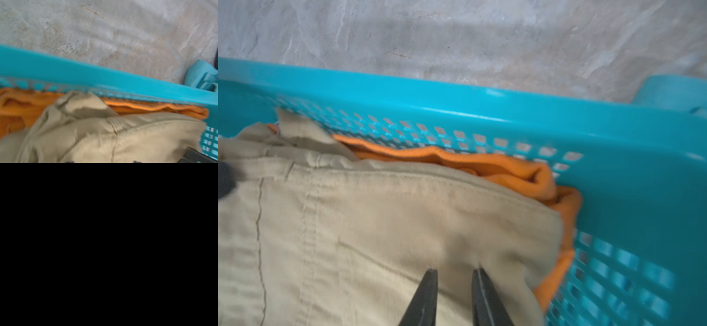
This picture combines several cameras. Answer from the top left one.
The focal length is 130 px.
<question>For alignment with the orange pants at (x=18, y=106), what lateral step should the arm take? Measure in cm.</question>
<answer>left: 8.0</answer>
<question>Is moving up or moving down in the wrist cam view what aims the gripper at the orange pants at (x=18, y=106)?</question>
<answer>up</answer>
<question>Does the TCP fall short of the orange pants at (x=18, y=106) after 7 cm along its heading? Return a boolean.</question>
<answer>false</answer>
